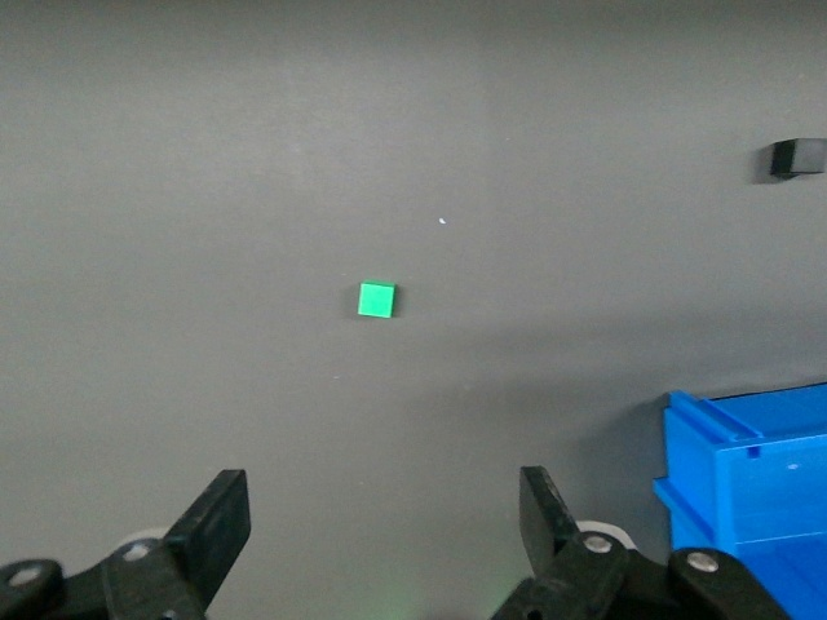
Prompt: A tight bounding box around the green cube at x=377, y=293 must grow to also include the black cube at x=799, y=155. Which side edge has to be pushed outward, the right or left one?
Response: Right

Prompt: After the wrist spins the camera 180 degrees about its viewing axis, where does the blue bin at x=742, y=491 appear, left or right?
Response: Left

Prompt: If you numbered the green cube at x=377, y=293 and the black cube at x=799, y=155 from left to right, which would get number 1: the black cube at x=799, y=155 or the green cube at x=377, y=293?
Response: The green cube

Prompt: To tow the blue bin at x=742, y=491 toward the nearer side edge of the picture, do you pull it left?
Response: No

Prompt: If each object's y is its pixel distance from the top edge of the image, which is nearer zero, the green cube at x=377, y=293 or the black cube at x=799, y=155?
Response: The black cube

